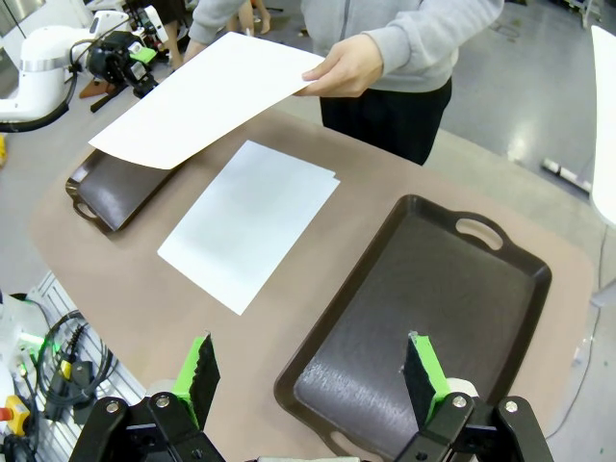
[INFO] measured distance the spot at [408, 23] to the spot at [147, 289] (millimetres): 611
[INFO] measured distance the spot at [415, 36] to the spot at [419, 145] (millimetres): 478
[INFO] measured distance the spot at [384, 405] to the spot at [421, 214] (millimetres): 308
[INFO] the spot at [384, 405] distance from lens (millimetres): 429
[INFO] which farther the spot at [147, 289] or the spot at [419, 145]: spot at [419, 145]
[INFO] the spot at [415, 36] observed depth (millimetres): 426
